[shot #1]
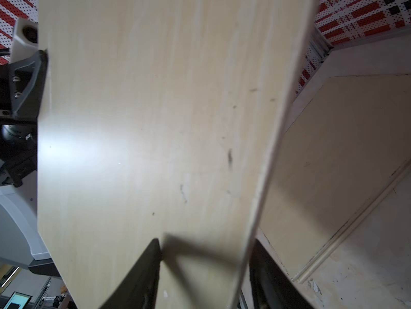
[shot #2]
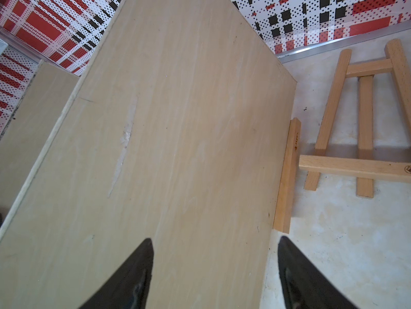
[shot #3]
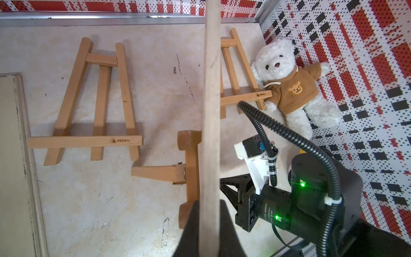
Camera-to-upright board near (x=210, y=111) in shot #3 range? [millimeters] ~70 mm
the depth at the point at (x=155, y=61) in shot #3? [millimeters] ~413 mm
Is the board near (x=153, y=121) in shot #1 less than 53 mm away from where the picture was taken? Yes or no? no
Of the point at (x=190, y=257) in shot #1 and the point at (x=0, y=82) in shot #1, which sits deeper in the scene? the point at (x=0, y=82) in shot #1
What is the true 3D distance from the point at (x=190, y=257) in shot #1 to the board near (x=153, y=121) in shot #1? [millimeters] ~67 mm
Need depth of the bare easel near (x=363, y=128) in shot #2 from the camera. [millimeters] ~292 mm
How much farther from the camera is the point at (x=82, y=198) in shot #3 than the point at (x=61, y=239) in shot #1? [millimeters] 116 mm
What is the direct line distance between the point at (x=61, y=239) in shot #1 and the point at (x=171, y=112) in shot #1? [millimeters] ~211 mm
